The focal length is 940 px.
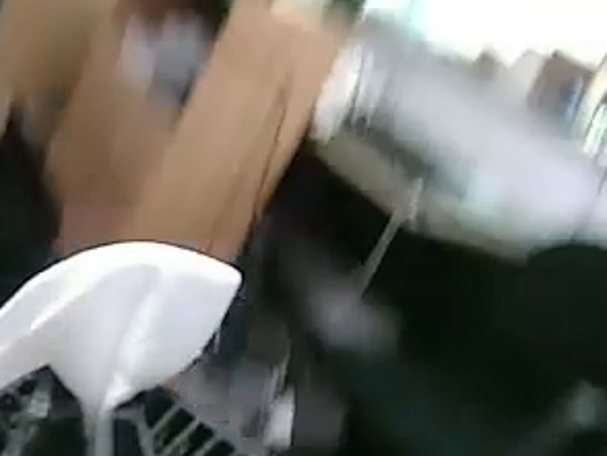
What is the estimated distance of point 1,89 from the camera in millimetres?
2190

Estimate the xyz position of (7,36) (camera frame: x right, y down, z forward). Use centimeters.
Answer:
(-70.1, -46.0, 215.9)

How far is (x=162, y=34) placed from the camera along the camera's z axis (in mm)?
1892

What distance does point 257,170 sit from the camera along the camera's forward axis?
1.88 m

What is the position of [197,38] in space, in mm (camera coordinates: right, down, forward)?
(-205, -371, 1820)

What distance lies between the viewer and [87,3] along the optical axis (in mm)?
2140

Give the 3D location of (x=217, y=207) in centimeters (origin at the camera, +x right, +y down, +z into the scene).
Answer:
(-17.0, -4.2, 188.2)

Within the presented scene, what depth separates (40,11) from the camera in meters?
2.14

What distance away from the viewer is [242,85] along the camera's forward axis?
1.79 m

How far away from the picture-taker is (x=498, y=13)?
7.605 ft

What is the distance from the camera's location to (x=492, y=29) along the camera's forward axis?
2321 mm

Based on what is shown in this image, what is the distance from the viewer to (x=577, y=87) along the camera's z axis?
7.016ft
